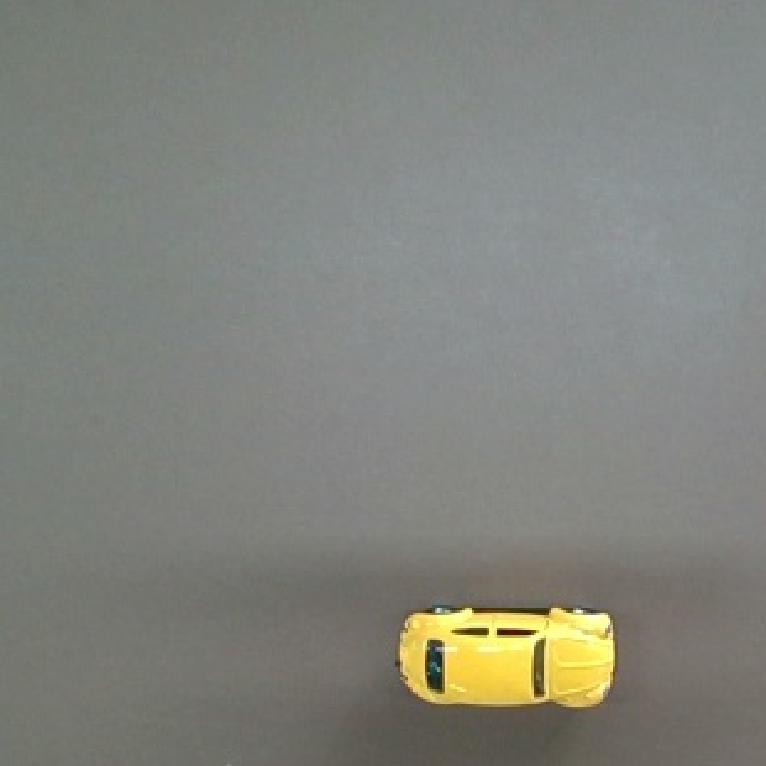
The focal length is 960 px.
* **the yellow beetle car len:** 0.10 m.
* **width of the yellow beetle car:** 0.05 m.
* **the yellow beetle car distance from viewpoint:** 0.45 m.
